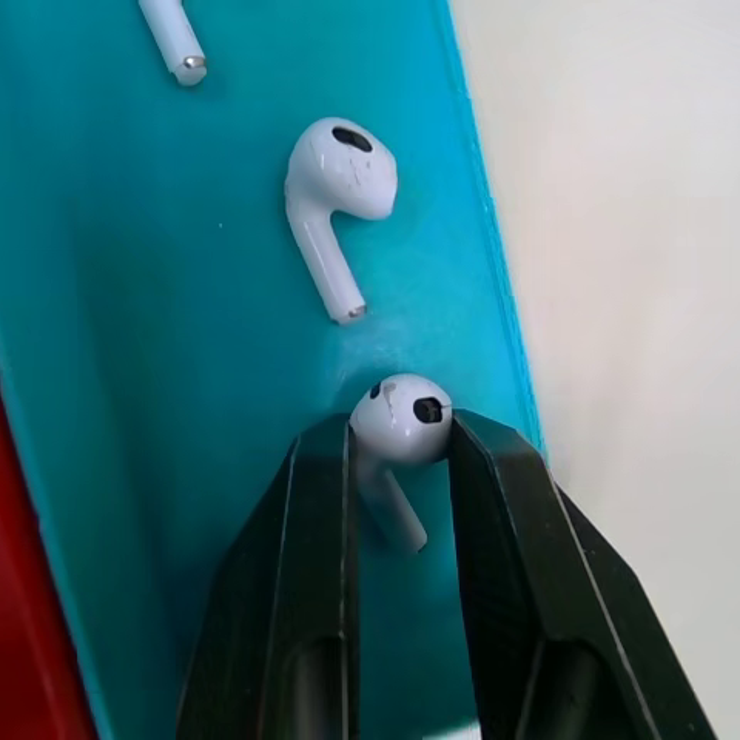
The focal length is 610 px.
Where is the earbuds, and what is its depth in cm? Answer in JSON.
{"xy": [338, 191], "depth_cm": 9.8}
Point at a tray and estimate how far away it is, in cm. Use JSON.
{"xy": [159, 355], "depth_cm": 10.5}
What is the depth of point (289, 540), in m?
0.064
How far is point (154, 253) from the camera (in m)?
0.106
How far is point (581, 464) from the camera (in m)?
0.127
